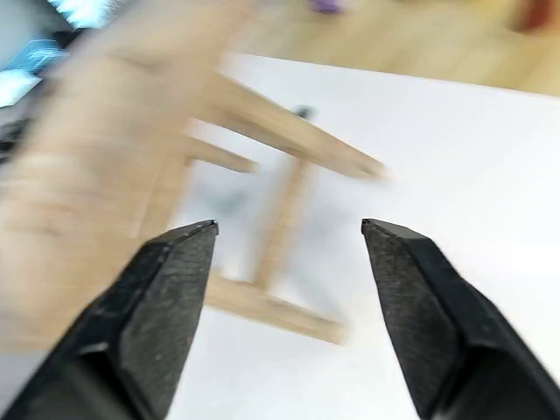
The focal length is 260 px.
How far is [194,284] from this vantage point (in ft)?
0.269

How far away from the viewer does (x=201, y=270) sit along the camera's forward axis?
89mm

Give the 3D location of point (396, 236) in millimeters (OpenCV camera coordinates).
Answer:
(33, 5, 78)

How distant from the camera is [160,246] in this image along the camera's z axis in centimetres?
7.0

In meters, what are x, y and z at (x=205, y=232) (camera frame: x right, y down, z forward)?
(-0.028, 0.005, 0.093)

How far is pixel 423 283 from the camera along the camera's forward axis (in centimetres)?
6.2

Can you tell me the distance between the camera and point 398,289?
0.245 feet

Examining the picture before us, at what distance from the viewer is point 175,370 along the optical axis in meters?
0.069

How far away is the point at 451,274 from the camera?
0.203ft

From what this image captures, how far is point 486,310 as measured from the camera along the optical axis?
0.057 metres

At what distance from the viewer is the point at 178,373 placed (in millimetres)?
71

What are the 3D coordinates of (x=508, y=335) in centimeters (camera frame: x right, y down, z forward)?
(4.7, 2.5, 5.5)
